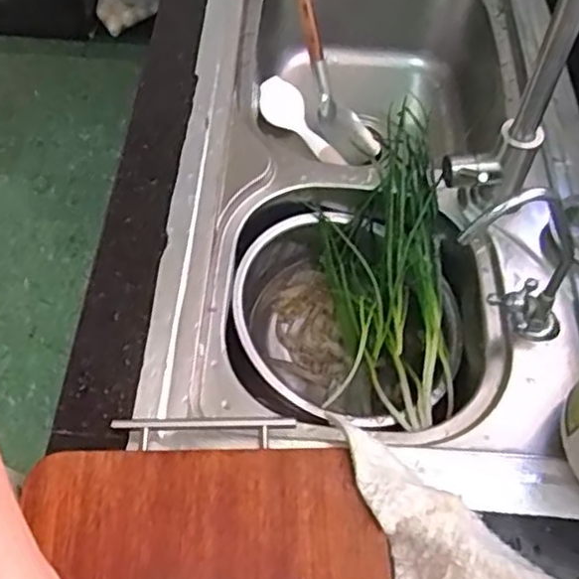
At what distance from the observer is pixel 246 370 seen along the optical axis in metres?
0.67

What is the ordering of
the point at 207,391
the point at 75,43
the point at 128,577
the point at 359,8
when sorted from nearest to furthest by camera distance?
the point at 128,577 → the point at 207,391 → the point at 359,8 → the point at 75,43

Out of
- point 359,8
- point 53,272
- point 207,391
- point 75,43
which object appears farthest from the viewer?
point 75,43

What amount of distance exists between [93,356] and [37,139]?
1.26 meters

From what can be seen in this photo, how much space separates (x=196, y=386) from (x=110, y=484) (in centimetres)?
11.8

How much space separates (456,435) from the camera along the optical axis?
24.02 inches

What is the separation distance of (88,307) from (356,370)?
0.30 m

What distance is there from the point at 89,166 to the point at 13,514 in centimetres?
140.7

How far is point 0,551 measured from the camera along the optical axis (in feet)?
1.18

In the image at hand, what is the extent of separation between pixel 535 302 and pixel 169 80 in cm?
47.2

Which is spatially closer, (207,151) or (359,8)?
(207,151)

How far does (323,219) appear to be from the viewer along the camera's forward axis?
2.593ft

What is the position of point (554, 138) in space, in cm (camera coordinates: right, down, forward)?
(30.4, -17.4, 79.4)

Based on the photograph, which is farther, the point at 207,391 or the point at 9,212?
the point at 9,212

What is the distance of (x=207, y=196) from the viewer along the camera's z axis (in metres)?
0.72

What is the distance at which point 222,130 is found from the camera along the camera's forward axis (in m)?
0.77

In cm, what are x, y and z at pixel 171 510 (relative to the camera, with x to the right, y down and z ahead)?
(-8.8, 16.3, 52.2)

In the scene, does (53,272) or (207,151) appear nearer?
(207,151)

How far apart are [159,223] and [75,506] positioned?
0.929 ft

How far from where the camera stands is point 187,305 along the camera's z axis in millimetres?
647

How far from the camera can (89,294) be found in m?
0.64

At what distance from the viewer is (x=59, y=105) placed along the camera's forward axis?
5.811 feet

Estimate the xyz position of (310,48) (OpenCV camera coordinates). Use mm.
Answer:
(30, -347, 970)
